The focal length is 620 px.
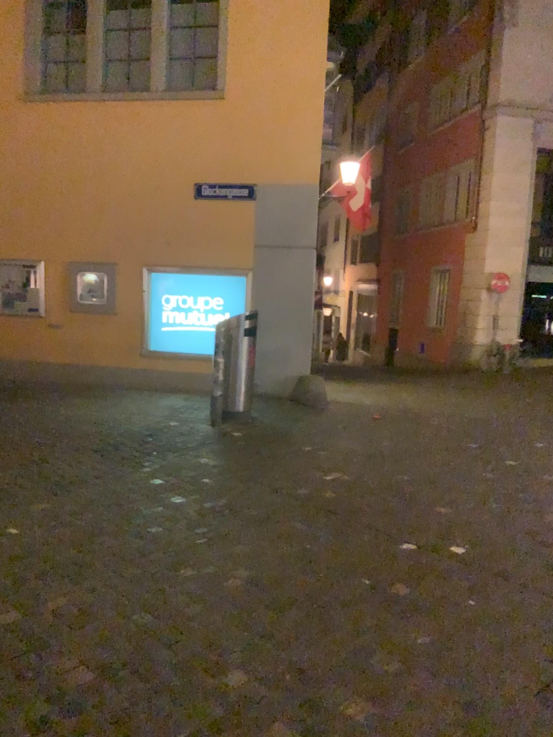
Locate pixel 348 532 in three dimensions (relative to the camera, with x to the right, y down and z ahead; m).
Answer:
(0.46, 1.08, 3.87)

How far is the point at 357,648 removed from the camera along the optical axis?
2.61 m

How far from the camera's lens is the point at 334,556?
11.6 feet

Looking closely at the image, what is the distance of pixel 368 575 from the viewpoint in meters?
3.28

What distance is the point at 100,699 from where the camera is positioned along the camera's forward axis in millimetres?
2236

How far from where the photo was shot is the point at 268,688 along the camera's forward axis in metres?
2.33

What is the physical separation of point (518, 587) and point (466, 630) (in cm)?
62

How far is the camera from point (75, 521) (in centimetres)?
386

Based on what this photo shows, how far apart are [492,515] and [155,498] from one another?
236 centimetres

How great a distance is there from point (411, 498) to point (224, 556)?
1700mm

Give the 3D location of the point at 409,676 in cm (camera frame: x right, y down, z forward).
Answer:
(53, 124, 242)

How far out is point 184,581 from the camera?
3133mm

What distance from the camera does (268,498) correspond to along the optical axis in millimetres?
4465

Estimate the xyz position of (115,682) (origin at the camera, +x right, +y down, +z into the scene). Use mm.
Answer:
(-606, 1219, 2332)

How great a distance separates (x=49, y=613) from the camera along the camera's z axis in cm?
278
